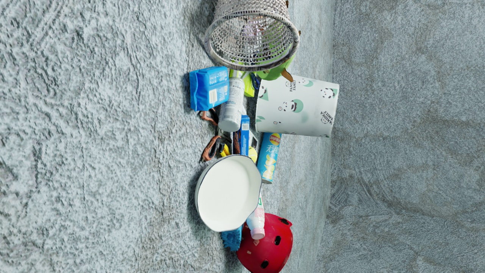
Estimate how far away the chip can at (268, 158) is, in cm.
129.8
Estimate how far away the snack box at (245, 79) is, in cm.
106.1
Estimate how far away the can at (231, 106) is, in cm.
93.4
